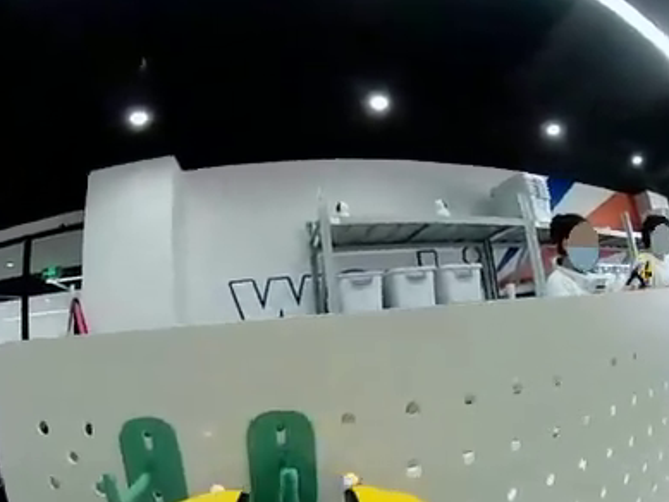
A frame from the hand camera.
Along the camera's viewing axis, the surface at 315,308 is 257.8 cm out.
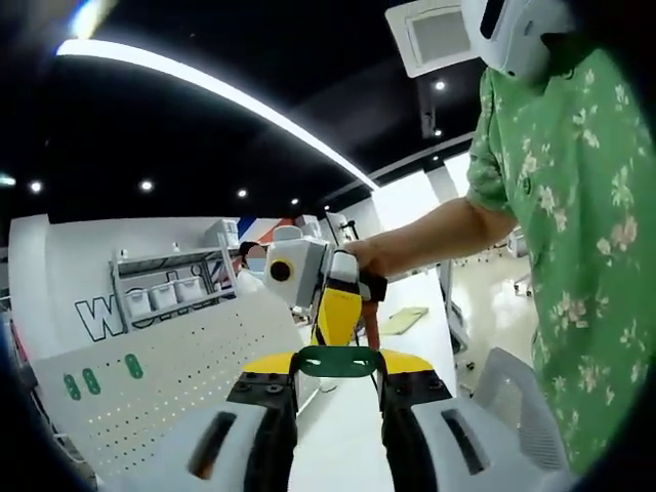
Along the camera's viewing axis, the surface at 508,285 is 216.9 cm out.
